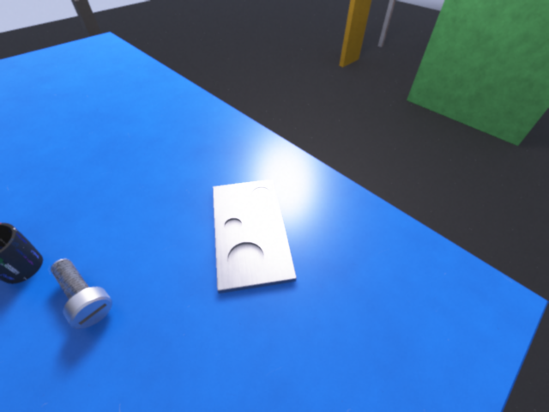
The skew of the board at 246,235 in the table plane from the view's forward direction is 10 degrees.
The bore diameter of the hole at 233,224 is 0.023m.
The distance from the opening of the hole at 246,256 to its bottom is 0.005m.
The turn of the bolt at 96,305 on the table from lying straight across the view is 43 degrees.
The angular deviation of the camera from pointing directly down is 41 degrees.
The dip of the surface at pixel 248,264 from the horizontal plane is 0 degrees.
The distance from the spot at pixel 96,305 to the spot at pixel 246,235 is 0.167m.
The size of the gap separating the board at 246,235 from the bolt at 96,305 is 0.105m.
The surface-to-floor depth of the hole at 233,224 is 0.005m.
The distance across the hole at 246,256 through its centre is 0.042m.
